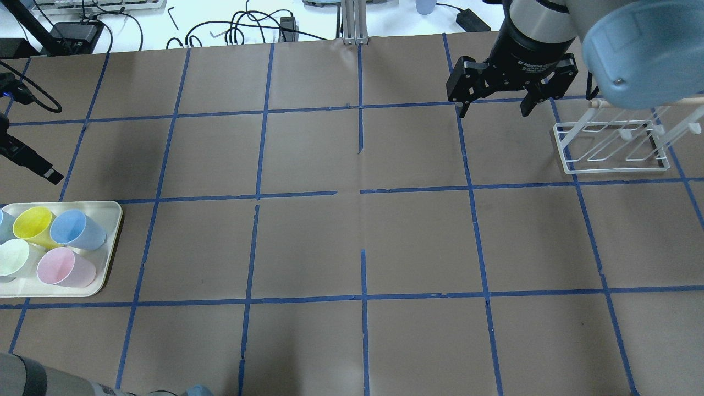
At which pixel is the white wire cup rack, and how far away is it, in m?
(636, 142), 0.862 m
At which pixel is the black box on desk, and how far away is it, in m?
(67, 38), 1.226 m
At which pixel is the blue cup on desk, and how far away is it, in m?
(424, 7), 1.188 m
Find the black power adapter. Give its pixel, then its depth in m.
(469, 21), 1.147 m
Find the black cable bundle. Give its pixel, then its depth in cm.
(283, 21), 120.8 cm
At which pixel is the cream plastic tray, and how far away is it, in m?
(12, 207), 0.911 m
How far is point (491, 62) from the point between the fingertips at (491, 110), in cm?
11.9
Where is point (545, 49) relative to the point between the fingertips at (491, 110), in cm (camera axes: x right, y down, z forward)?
-0.1, -2.8, -15.8
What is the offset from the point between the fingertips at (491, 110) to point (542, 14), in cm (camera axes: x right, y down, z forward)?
-2.6, -4.4, -20.1
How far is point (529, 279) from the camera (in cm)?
78.2
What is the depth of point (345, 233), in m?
0.842
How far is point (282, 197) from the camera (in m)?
0.889
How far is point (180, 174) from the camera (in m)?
0.932
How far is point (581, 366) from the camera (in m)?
0.716
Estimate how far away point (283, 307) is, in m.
0.783
